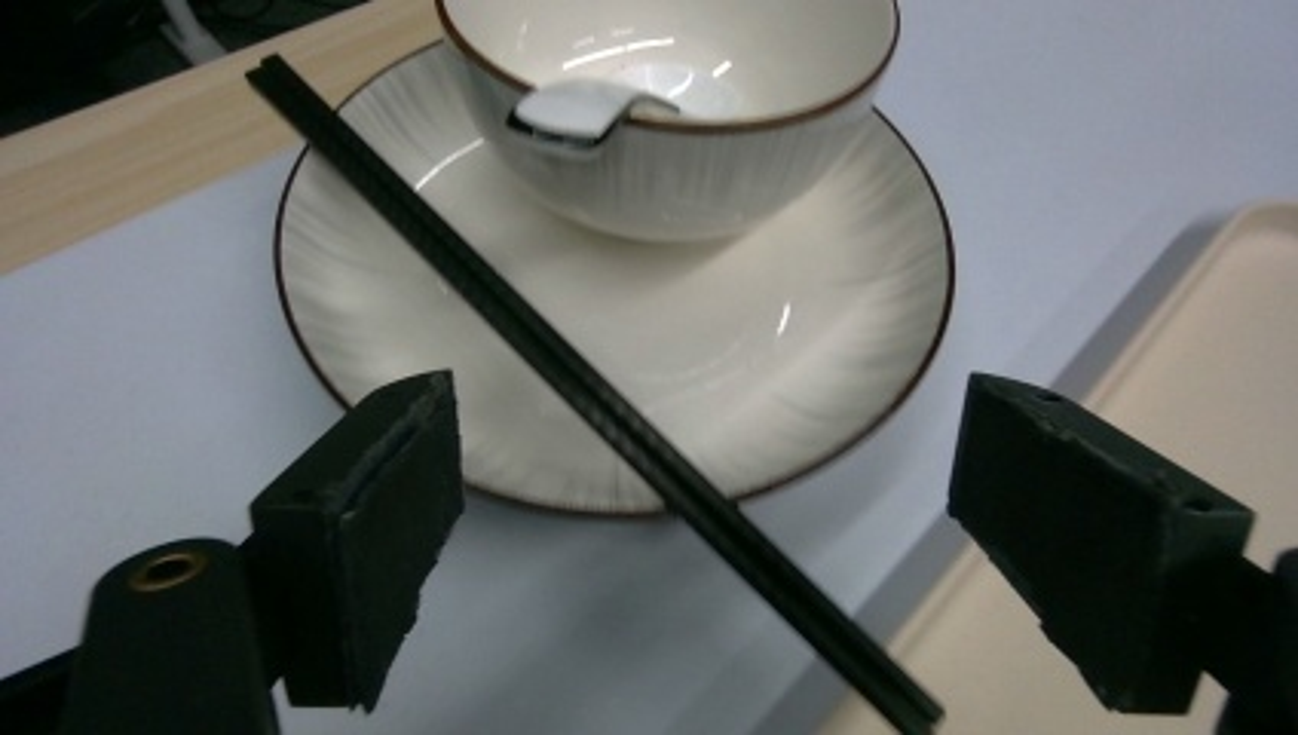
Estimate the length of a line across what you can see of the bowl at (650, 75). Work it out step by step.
Real size ~ 9.3 cm
Edge pixels: (476, 120), (861, 120)
Apparent size = 861 - 476 = 385 px
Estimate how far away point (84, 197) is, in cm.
23.9
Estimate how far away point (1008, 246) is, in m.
0.231
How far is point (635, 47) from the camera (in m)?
0.208
